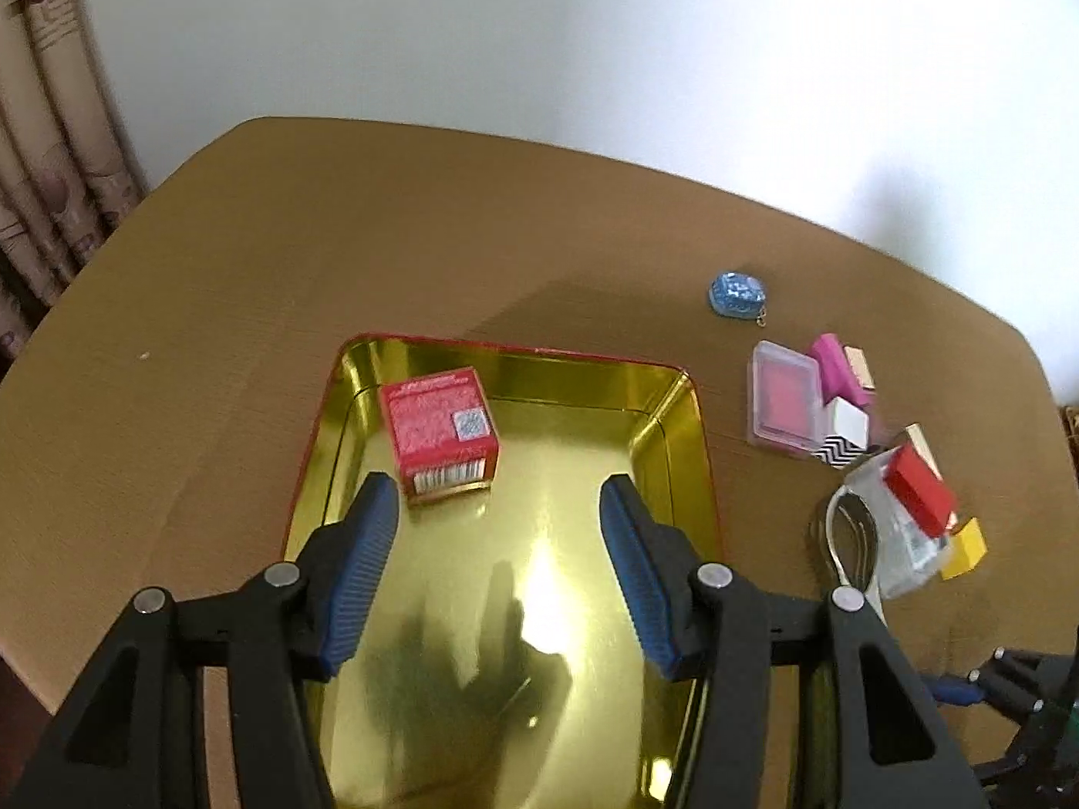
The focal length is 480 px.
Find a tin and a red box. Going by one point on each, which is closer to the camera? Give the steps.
Tin: pixel (687, 439), depth ≈ 24.0 cm
Red box: pixel (440, 431), depth ≈ 21.6 cm
Compare the depths: 21.6 < 24.0
Closer: red box
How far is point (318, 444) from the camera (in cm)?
22.5
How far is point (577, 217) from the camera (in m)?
0.41
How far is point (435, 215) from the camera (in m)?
0.40
